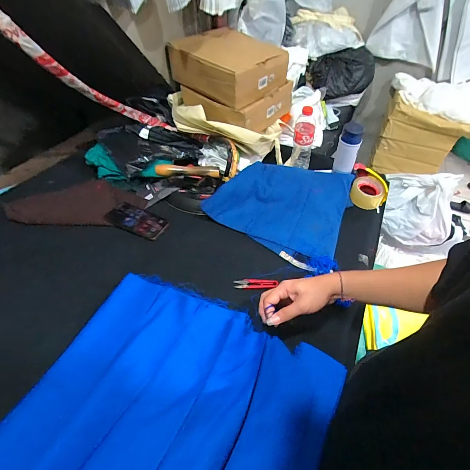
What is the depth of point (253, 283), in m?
0.672
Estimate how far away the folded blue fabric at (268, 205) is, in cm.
84.9
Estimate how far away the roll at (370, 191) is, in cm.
90.2
